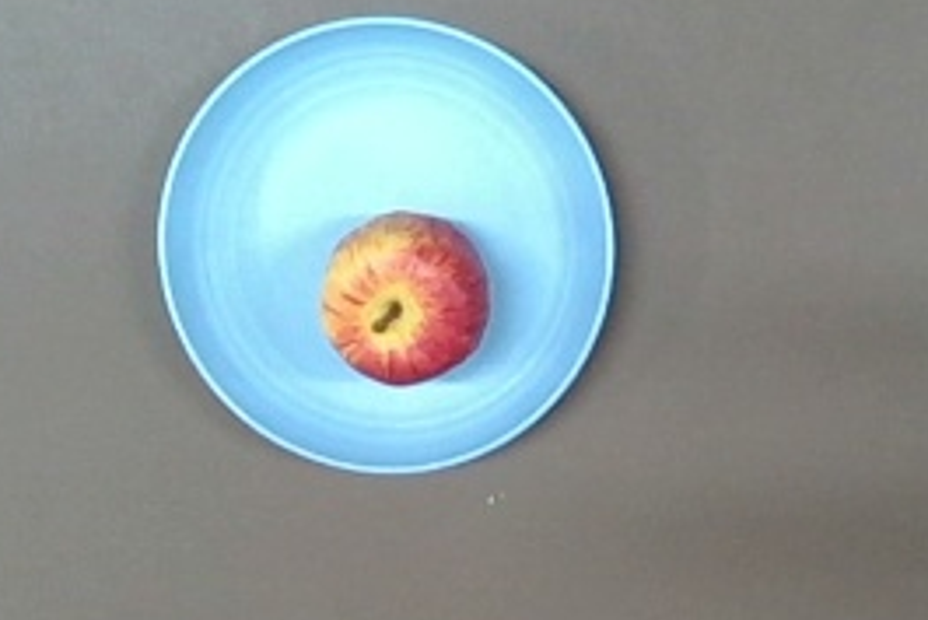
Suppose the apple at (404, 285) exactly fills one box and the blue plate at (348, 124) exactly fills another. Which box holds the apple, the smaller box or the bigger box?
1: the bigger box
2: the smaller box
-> 2
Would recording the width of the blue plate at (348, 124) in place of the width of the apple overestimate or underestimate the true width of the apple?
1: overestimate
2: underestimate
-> 1
